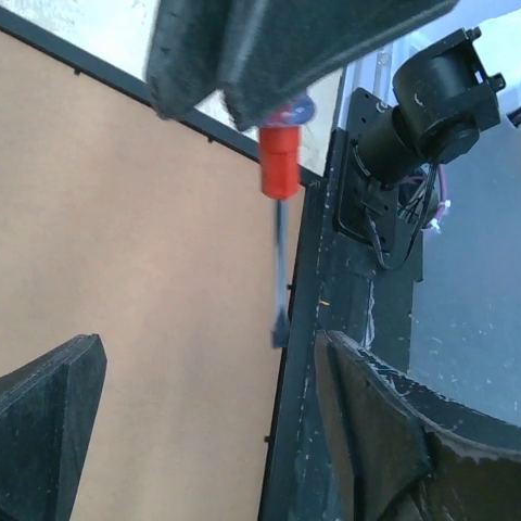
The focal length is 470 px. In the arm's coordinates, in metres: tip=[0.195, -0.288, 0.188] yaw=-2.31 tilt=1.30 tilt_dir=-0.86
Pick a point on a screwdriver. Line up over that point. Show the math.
Screwdriver: pixel (280, 130)
Where the gripper would land: (107, 410)
Offset right in the image ≈ -0.004 m
Offset up in the image ≈ 0.041 m
Image right, in the arm's axes = (cos(yaw), sin(yaw)) = (cos(-2.31), sin(-2.31)) = (-0.674, -0.739)
Image up, in the arm's axes = (-sin(yaw), cos(yaw)) = (0.739, -0.674)
Move = offset right * image right + offset up * image up = -0.004 * (-0.674, -0.739) + 0.041 * (0.739, -0.674) = (0.033, -0.025) m
Goal = tip + move = (0.195, -0.288) + (0.033, -0.025) = (0.228, -0.313) m
Length of the move = sqrt(0.033^2 + (-0.025)^2) = 0.041 m
Already lined up (within 0.02 m)? 0.041 >= 0.02, so no
